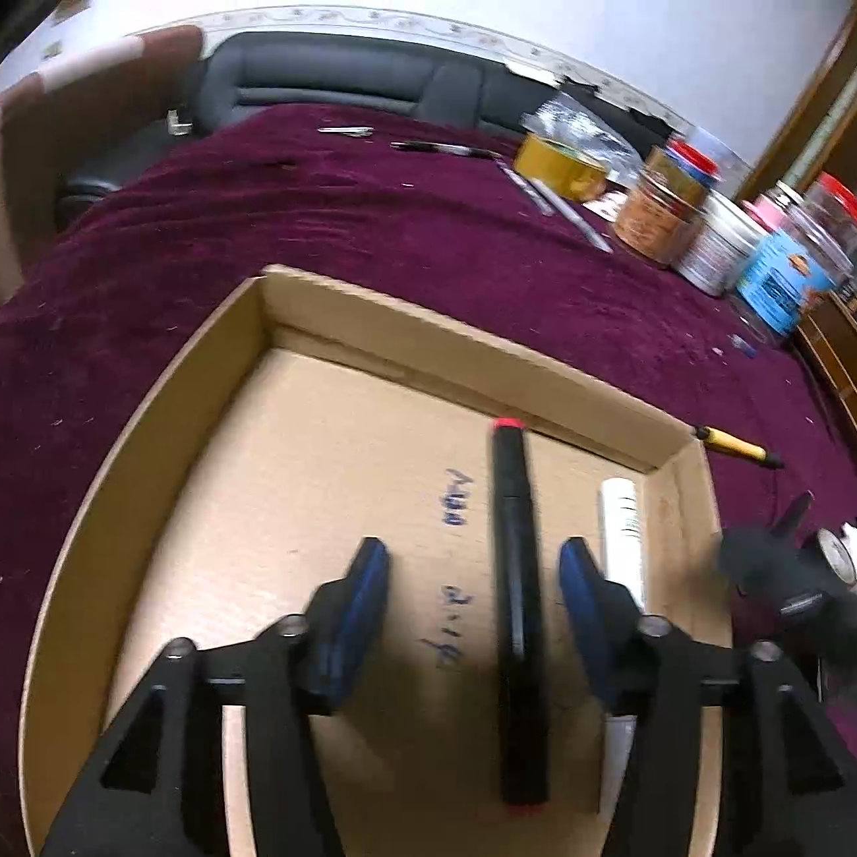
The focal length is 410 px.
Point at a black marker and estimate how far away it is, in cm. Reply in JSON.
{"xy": [515, 594], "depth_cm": 11.9}
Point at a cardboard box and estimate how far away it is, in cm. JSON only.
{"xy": [138, 462], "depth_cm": 9.1}
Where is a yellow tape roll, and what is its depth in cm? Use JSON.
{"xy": [567, 165], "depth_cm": 35.8}
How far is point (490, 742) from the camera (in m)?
0.10
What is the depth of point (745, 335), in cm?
36.2
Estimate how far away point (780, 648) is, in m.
0.06
